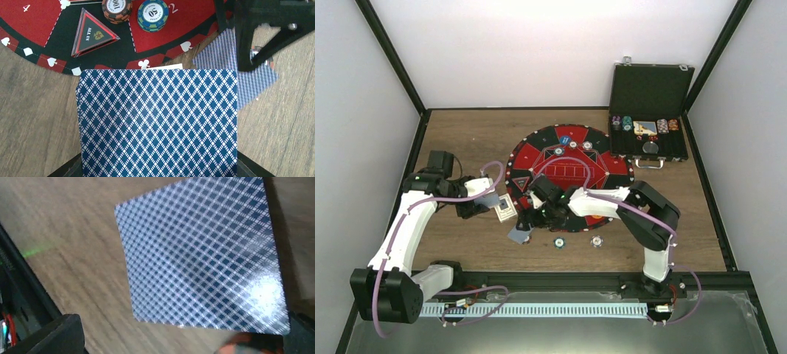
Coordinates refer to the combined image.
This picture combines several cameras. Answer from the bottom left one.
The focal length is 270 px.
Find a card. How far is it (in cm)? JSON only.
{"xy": [201, 246], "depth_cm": 11.1}
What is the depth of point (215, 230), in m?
0.11
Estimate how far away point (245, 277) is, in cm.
10.0
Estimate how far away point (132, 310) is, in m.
0.15
